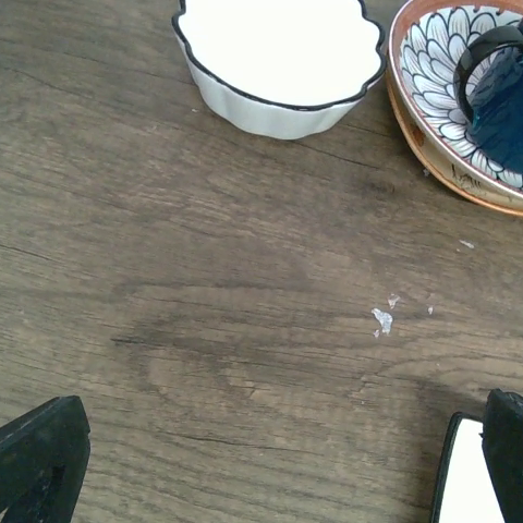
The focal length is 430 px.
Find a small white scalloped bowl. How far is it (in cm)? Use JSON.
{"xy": [281, 68], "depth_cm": 31.4}
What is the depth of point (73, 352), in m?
0.217
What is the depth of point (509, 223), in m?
0.303
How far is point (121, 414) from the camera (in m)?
0.209
